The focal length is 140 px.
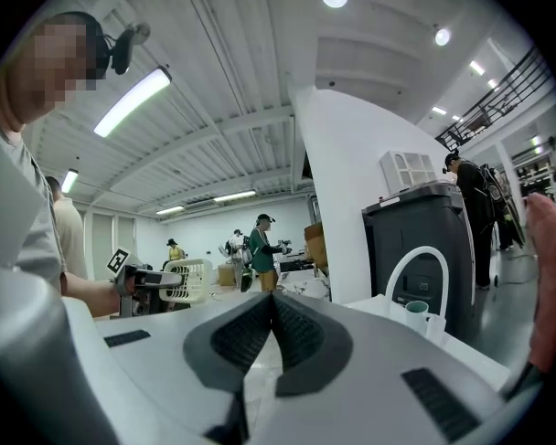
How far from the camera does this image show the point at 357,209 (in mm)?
866

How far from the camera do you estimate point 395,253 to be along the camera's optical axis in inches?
24.97

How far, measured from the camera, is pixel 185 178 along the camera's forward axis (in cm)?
285.9

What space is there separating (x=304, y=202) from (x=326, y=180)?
317.9 cm

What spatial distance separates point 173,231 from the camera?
4.017 meters

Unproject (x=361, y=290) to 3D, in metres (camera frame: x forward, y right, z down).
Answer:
(0.796, 0.562, 0.453)

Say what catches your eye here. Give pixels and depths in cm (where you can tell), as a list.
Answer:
- soap dish (191, 281): 24.7 cm
- arched white faucet (445, 279)

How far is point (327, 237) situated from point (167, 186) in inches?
156.94

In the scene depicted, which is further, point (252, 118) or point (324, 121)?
point (252, 118)

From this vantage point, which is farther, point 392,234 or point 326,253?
point 326,253

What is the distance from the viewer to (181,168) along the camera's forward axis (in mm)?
2434

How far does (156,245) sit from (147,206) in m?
1.320

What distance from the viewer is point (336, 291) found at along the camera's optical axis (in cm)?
86.7

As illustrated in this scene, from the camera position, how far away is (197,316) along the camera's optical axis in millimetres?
62

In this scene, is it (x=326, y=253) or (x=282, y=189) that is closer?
(x=326, y=253)

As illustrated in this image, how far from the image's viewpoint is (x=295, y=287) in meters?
1.120

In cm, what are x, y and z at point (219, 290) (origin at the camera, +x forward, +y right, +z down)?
(336.4, -159.6, 185.3)

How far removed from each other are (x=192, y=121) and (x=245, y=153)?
1.121m
